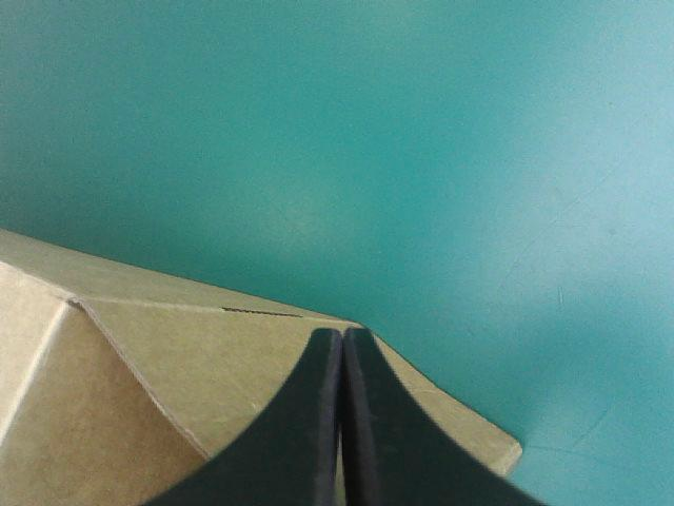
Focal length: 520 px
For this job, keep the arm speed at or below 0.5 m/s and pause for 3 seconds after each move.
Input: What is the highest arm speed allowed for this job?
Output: The highest arm speed allowed is 0.5 m/s.
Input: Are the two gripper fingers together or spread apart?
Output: Together, almost touching
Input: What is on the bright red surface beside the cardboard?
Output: The surface is teal, not red, and looks bare there.
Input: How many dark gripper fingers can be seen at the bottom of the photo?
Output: Two dark gripper fingers can be seen.
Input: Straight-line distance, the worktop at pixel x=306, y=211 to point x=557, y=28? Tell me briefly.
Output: Approximately 16.5cm.
